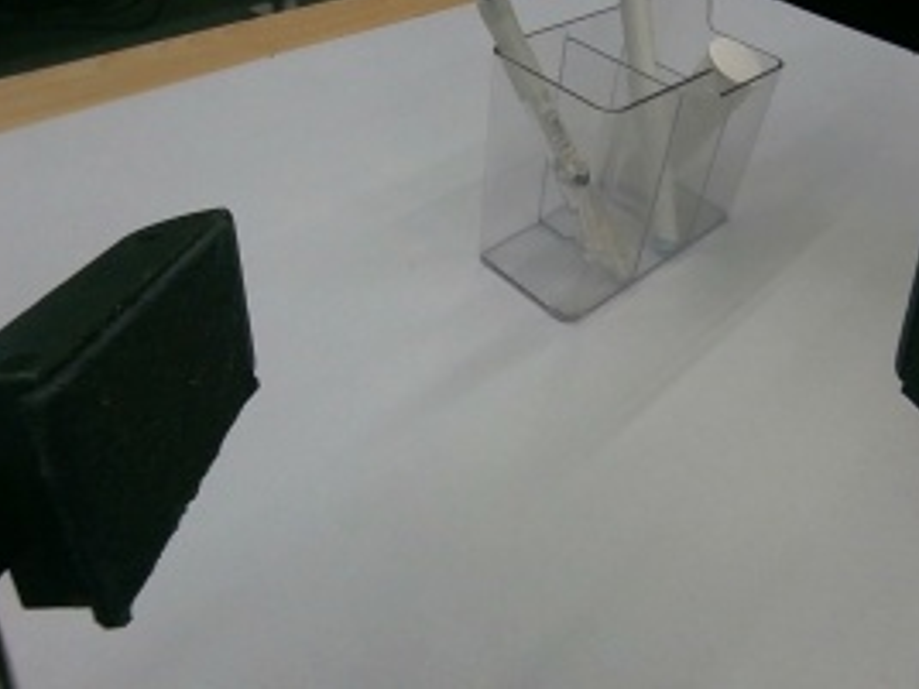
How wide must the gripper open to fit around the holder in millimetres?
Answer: ~146 mm
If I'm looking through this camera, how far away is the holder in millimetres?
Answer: ~286 mm
